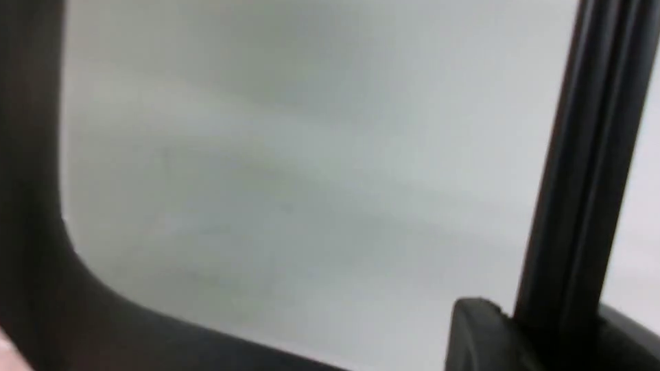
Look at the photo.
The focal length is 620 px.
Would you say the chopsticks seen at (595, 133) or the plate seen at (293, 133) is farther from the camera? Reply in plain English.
Comparing how far the chopsticks seen at (595, 133) and the plate seen at (293, 133) are from the camera, the farther is the plate.
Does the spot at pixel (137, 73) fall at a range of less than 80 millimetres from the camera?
No.
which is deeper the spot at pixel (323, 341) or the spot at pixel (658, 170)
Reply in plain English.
Checking the spot at pixel (323, 341) against the spot at pixel (658, 170), the farther from the camera turns out to be the spot at pixel (323, 341).
